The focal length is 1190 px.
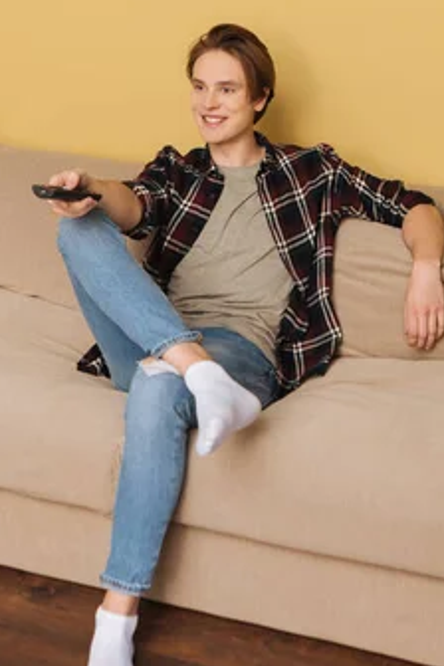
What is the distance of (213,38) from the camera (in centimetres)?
253

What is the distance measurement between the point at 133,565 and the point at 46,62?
1.56 m

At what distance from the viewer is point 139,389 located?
6.96 ft

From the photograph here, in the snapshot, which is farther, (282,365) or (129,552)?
(282,365)

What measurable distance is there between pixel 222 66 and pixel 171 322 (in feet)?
2.02

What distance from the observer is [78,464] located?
87.2 inches

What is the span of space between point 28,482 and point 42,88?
1.30 metres

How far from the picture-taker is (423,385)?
234 centimetres

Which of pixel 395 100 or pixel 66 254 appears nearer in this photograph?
pixel 66 254

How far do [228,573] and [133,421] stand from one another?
0.36 metres

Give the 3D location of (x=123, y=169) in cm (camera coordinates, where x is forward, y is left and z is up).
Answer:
(286, 24, 39)

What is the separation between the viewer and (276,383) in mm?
2449

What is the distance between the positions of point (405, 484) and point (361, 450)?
0.10 meters

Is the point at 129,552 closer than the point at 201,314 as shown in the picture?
Yes

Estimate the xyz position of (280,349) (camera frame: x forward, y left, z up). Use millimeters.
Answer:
(2520, -123, -36)

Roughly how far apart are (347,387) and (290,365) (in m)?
0.19

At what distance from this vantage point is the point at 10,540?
2363 millimetres

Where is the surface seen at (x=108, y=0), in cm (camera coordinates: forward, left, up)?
(300, 29, 84)

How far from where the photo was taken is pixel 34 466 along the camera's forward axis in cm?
224

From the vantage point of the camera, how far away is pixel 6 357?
8.15 feet

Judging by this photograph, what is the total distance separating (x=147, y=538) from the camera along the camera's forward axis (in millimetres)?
2092
